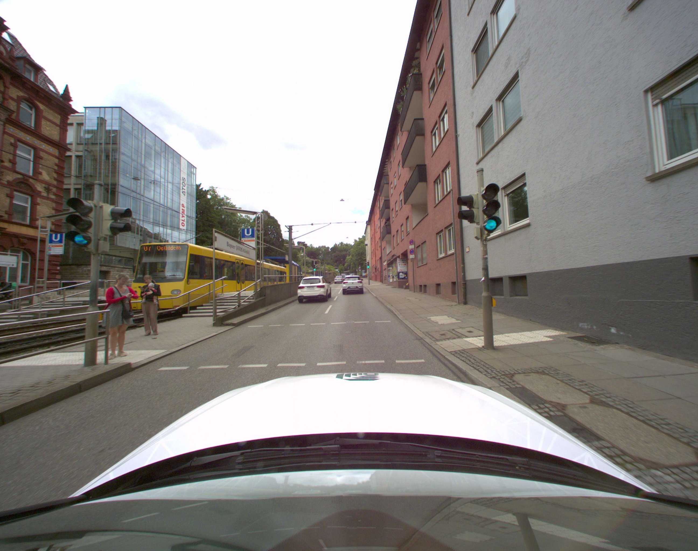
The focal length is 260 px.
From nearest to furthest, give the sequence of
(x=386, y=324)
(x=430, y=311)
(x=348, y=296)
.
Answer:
(x=386, y=324)
(x=430, y=311)
(x=348, y=296)

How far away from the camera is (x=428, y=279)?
1529 centimetres

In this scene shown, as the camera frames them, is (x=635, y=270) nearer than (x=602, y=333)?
Yes

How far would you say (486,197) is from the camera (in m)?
4.63

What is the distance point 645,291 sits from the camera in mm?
4041

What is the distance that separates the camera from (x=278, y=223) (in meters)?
77.8

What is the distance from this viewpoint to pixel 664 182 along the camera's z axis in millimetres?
3765

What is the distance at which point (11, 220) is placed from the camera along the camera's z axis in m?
18.5

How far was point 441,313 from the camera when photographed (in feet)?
29.9

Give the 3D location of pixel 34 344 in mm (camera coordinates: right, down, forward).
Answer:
(-9180, 1992, 7498)

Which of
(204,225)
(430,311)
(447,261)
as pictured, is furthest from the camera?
(204,225)

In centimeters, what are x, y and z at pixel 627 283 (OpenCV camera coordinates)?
(449, 16, 428)

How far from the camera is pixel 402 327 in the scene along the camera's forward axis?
7660 mm

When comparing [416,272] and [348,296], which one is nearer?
[416,272]

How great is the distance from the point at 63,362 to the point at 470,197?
8.32 meters

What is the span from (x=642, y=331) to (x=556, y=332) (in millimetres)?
1484

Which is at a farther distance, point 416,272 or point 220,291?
point 416,272

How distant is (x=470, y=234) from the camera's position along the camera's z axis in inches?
383

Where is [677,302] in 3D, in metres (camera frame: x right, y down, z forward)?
(4.53, 0.39, 3.65)

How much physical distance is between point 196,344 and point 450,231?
11.3 meters

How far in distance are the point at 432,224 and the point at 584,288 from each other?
953 cm

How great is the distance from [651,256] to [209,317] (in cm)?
1261

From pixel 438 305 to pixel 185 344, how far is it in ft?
28.7
